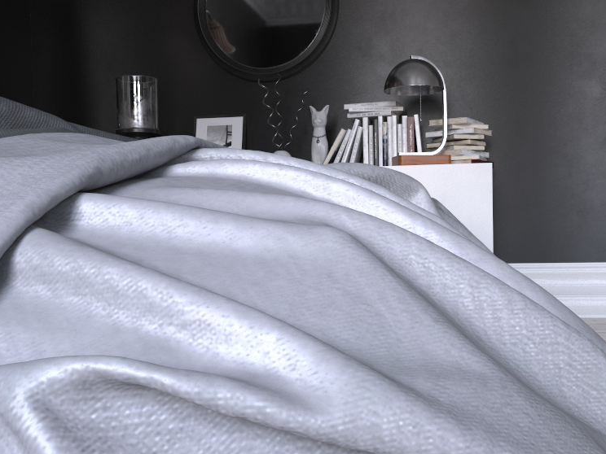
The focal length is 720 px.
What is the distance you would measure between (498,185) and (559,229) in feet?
1.45

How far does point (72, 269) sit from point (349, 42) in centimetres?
409

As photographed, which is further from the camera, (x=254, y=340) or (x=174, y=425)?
(x=254, y=340)

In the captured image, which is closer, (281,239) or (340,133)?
(281,239)

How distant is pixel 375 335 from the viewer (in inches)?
22.4

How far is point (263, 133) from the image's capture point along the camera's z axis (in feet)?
15.0

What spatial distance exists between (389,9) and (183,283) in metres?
4.15

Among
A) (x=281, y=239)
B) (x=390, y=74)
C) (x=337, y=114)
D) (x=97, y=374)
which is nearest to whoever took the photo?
(x=97, y=374)

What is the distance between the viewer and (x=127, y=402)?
0.47 m

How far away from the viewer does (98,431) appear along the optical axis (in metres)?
0.45

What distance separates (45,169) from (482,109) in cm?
390

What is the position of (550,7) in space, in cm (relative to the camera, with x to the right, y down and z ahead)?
(145, -129, 422)

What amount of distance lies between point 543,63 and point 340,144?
131 cm

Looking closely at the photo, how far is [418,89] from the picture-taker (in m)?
4.00

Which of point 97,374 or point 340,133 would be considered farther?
point 340,133

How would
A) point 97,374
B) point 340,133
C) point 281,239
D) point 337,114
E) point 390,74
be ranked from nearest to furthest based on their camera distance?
point 97,374
point 281,239
point 390,74
point 340,133
point 337,114

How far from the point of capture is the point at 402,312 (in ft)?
1.96

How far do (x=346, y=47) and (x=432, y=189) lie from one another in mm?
1239

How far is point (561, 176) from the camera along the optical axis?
13.8ft

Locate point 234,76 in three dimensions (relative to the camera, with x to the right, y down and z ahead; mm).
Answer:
(-427, -947, 4614)

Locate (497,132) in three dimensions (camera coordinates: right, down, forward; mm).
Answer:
(1162, -568, 4289)

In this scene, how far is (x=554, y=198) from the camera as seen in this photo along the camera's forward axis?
4230 millimetres

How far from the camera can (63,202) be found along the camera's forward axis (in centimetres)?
68
